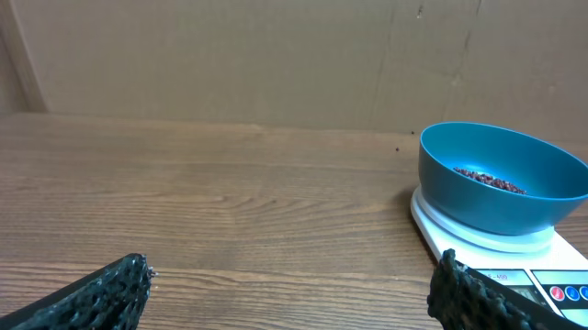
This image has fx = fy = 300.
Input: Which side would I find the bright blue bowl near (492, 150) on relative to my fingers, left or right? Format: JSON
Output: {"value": "right"}
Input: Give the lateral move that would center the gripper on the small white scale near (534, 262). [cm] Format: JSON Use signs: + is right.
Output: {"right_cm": 23.9}
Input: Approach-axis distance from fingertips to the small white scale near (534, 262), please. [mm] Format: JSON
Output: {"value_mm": 152}
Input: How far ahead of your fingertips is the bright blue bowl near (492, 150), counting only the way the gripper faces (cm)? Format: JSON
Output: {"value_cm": 29.0}
